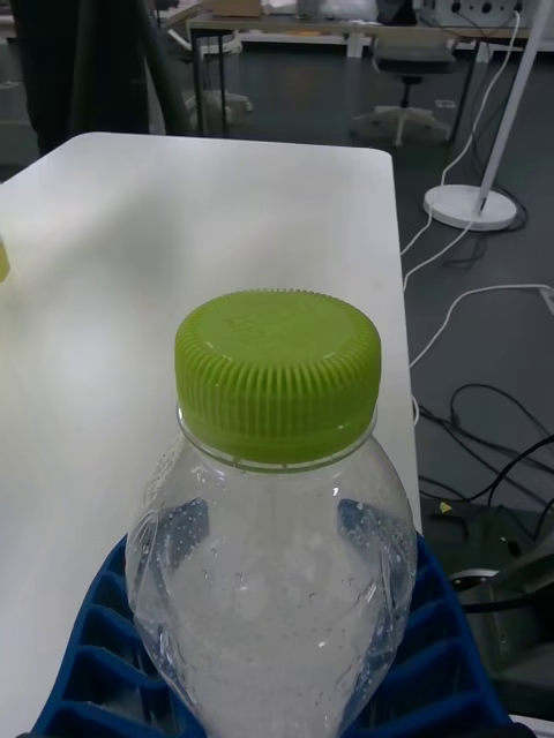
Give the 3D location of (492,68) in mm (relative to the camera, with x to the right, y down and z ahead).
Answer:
(1947, -2720, 4030)

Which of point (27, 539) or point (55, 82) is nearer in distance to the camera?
point (27, 539)

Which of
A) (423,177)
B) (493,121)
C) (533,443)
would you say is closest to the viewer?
(533,443)

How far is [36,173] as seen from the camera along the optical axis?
2.383 ft

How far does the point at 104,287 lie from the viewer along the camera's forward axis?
0.491 meters

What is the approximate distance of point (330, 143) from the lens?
10.116 ft

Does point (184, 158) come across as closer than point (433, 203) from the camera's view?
Yes

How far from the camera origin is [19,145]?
109.88 inches

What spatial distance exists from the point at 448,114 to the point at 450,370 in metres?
2.913

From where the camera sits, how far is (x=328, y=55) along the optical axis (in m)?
5.317

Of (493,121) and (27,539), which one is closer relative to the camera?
(27,539)

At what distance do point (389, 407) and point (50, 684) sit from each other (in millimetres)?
282

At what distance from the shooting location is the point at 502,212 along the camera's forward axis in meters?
2.157

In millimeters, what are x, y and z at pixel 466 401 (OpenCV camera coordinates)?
(577, 91, 1360)

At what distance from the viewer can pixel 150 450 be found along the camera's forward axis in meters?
0.337

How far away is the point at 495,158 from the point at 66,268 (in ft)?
6.637

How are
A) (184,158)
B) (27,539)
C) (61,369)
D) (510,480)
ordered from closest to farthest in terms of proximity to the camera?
(27,539) → (61,369) → (184,158) → (510,480)

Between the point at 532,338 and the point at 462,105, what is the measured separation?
211.0 cm

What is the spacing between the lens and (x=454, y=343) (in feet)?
5.102

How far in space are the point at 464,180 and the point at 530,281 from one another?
107.1 centimetres

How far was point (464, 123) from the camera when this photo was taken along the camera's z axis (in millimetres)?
3261

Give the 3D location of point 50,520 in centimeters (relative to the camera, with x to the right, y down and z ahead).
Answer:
(-14.7, 9.7, 29.4)

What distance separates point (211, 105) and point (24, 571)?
12.003 ft
